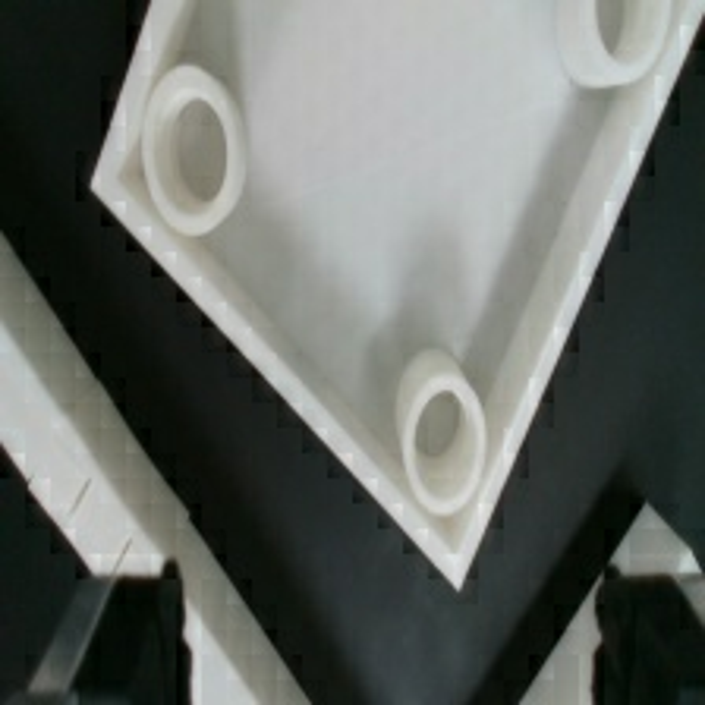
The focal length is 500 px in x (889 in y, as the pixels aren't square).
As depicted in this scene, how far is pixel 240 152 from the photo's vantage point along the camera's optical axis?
0.604ft

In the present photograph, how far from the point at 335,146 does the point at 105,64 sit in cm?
9.1

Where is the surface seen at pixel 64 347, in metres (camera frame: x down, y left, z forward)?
(0.000, 0.118, 0.201)

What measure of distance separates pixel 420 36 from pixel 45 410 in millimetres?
164

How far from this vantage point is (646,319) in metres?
0.23

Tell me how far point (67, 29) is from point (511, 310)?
19.0cm

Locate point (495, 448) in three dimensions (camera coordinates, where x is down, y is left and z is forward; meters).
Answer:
(0.023, -0.056, 0.200)

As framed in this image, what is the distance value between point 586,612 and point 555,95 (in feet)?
0.43

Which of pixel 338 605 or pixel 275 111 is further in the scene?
pixel 338 605

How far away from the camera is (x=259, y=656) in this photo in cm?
21.0

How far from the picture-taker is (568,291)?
0.627 feet

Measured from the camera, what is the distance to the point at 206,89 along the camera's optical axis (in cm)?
17.5

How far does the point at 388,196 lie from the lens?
0.680 feet

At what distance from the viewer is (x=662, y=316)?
22.5 centimetres

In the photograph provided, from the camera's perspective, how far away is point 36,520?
21.3cm

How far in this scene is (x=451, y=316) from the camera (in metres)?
0.22

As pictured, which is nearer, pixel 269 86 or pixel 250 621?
pixel 269 86

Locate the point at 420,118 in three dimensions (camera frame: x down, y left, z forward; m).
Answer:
(-0.053, -0.026, 0.205)

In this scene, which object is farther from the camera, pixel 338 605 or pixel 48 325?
pixel 338 605

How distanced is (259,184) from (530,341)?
11.7 cm

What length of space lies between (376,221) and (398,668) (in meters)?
0.12
